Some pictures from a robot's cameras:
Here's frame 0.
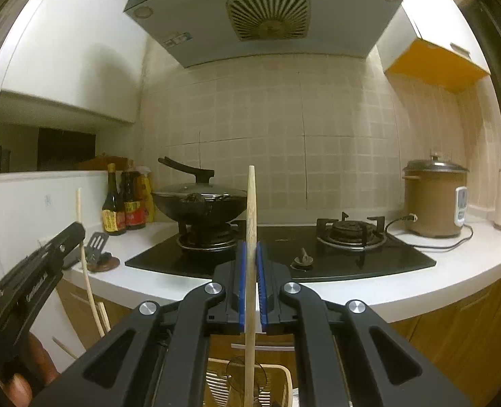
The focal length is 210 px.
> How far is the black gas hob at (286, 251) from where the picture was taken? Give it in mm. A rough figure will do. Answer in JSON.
{"value_mm": 517}
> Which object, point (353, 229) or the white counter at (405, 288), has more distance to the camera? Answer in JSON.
{"value": "point (353, 229)"}
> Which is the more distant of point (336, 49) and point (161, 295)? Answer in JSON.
{"value": "point (336, 49)"}
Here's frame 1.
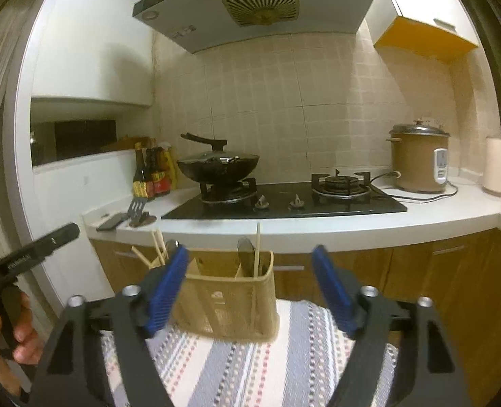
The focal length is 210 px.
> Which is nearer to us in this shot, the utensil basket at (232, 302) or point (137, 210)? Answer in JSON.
{"value": "utensil basket at (232, 302)"}
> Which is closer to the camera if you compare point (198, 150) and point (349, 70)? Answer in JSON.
{"value": "point (349, 70)"}
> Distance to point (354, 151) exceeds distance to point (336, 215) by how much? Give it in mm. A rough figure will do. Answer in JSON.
{"value_mm": 400}
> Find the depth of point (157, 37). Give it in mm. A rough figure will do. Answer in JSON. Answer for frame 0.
{"value_mm": 558}
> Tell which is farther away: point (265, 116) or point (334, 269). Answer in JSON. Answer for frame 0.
{"value": "point (265, 116)"}
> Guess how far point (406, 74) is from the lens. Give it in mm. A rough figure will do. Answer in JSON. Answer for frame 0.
{"value_mm": 654}
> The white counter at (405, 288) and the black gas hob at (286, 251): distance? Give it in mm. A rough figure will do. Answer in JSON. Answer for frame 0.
{"value_mm": 307}
